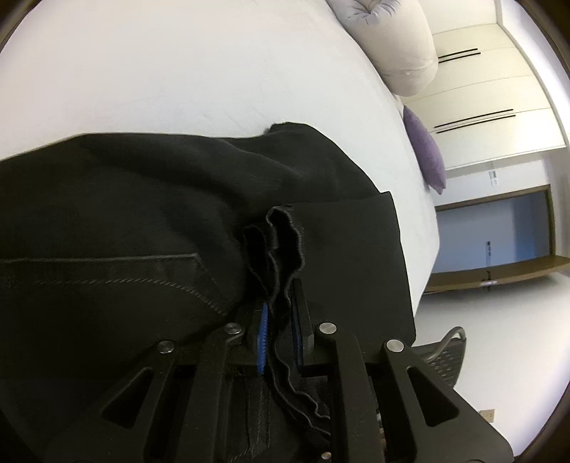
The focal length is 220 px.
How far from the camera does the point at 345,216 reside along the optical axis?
0.648 ft

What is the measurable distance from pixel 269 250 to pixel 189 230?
48mm

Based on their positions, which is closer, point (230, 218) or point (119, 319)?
point (119, 319)

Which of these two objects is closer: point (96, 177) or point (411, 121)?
point (96, 177)

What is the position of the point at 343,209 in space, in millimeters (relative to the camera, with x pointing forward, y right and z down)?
(197, 59, -21)

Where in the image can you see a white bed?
(178, 71)

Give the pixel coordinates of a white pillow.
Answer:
(395, 46)

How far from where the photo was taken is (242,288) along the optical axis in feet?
0.413

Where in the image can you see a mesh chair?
[445, 360]

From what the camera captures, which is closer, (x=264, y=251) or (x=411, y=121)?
(x=264, y=251)

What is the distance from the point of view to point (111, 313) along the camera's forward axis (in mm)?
77

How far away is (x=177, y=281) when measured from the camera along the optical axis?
4.03 inches

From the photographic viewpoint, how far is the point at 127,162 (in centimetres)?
9.2

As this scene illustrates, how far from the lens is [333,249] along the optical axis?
183 mm

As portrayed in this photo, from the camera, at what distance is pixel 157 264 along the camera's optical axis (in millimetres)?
98

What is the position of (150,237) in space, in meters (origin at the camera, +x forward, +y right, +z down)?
(0.099, -0.065, 0.003)

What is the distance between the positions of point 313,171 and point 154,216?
0.127 m

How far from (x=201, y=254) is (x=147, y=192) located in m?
0.045

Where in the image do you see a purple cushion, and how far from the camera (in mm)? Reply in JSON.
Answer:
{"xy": [428, 153], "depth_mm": 785}

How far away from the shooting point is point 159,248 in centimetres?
10.0
